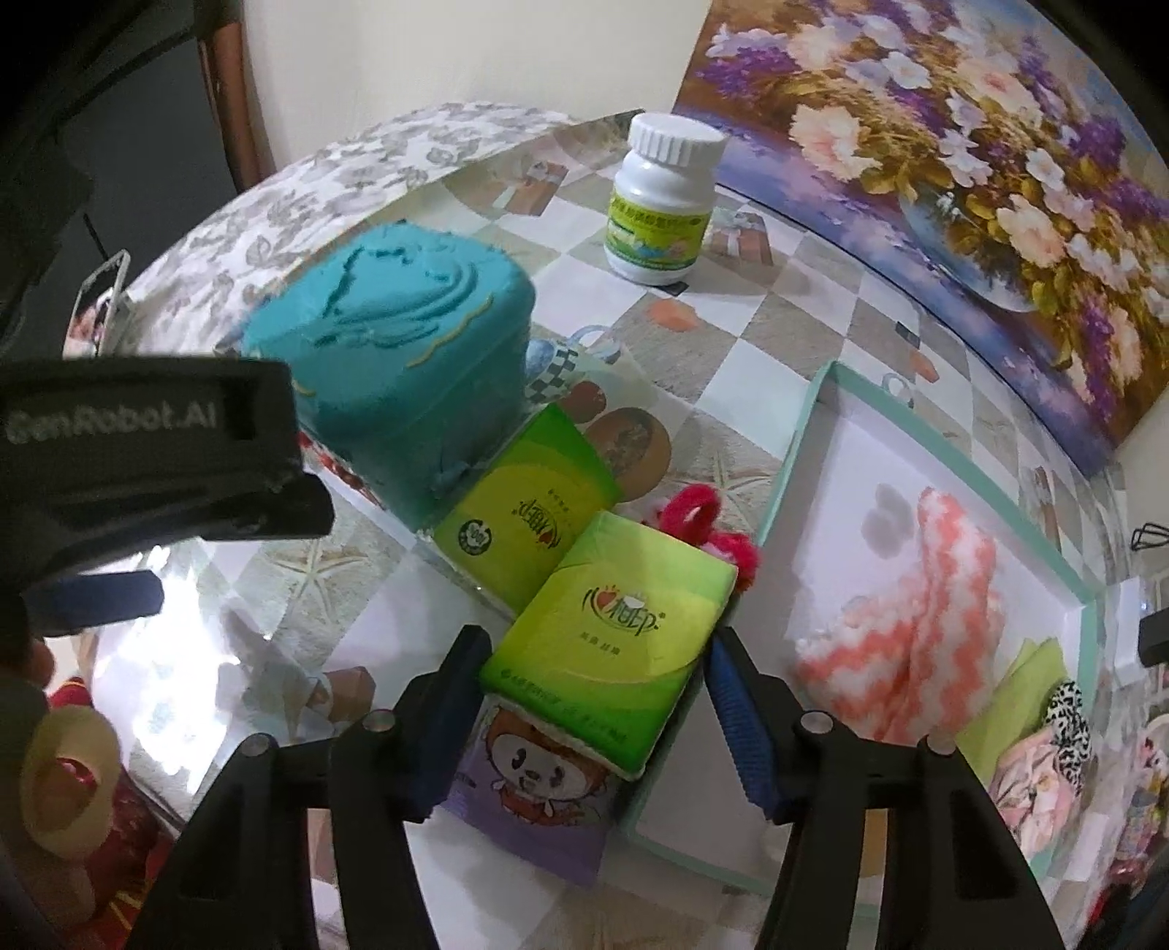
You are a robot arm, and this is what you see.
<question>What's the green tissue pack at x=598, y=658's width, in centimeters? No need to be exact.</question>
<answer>roughly 4 centimeters</answer>
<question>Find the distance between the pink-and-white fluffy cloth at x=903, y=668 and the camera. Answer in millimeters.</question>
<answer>roughly 125 millimeters</answer>
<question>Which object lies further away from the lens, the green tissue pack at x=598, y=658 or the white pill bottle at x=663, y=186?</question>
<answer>the white pill bottle</answer>
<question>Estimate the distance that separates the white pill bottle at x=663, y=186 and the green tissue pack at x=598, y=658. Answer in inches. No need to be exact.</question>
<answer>roughly 9 inches</answer>
